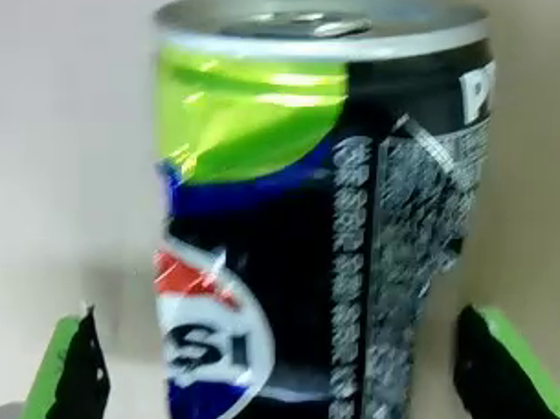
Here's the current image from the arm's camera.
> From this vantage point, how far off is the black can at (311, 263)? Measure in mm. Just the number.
107
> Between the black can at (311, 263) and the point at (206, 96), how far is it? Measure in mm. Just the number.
31
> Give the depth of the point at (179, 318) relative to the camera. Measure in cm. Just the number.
11.6
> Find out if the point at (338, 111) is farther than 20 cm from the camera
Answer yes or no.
no
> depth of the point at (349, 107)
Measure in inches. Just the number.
3.9
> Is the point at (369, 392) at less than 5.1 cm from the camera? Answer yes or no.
no
